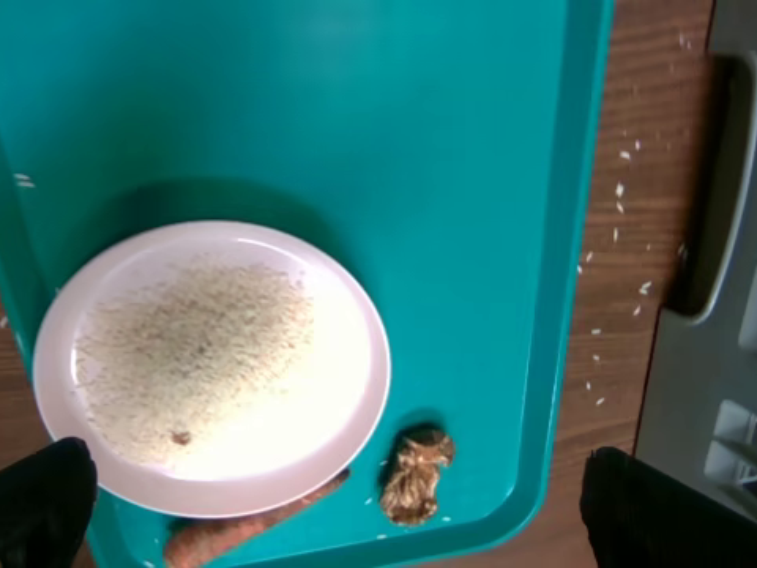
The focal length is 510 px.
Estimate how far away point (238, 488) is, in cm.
31.5
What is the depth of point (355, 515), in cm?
35.7
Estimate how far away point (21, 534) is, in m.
0.075
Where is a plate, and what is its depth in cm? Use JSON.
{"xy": [305, 444], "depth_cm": 32.0}
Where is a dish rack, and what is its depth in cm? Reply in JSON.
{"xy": [740, 434], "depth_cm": 29.5}
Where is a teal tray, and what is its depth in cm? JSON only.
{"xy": [372, 125], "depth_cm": 25.6}
